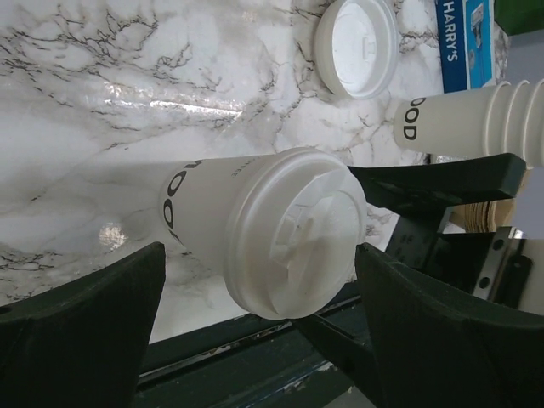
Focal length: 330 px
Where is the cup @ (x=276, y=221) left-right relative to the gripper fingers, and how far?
0.7 cm to the right

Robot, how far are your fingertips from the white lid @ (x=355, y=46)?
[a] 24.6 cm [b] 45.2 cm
[a]

